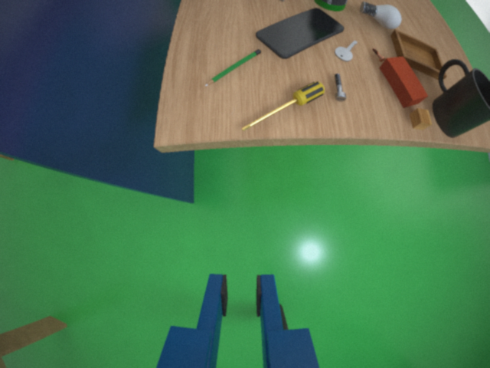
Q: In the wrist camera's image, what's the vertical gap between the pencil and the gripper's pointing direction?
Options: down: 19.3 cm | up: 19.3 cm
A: up: 19.3 cm
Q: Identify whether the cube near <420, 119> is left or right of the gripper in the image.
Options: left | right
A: right
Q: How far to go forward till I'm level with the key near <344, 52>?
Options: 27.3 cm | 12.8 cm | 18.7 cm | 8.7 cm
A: 18.7 cm
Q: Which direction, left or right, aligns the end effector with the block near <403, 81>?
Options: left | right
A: right
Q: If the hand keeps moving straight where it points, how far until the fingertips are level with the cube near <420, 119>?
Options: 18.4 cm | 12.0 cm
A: 12.0 cm
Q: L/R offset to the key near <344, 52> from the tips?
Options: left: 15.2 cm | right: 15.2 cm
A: right: 15.2 cm
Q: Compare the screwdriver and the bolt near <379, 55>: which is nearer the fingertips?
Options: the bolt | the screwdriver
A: the screwdriver
